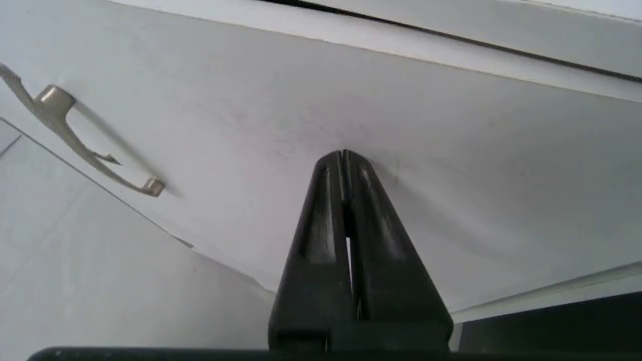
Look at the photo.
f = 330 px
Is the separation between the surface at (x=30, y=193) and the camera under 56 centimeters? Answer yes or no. No
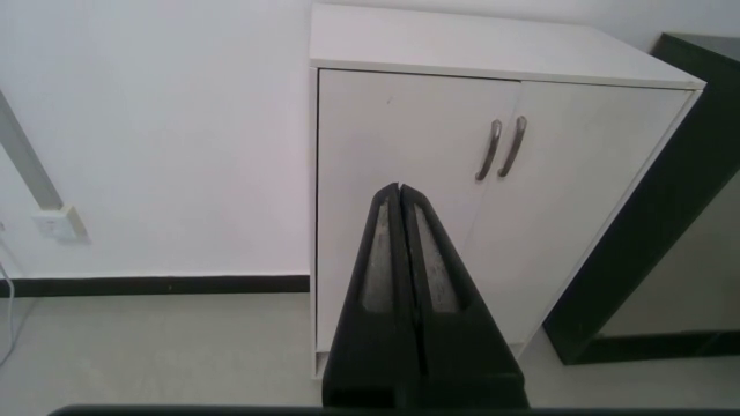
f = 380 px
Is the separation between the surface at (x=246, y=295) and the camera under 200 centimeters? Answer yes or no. Yes
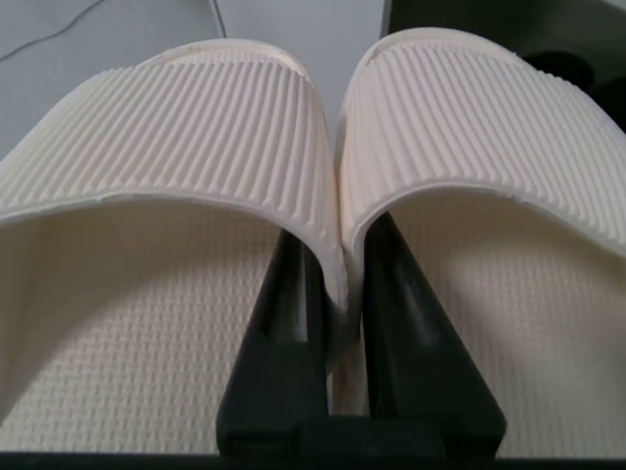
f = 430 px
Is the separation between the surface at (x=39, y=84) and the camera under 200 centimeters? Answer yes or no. Yes
